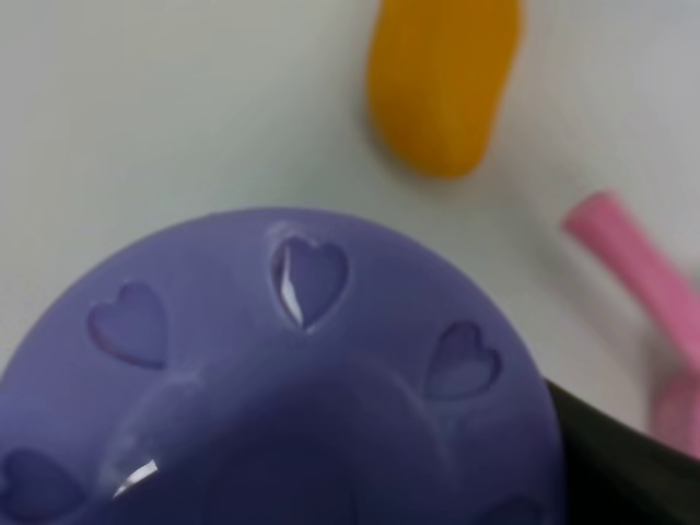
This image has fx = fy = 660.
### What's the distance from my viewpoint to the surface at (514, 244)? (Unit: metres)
0.266 m

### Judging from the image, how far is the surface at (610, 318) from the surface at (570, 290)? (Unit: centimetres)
1.8 cm

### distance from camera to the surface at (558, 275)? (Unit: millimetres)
263 mm

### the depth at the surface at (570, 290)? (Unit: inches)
10.3 in

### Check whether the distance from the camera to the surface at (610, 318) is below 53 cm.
yes

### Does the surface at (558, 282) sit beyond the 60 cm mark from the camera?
no

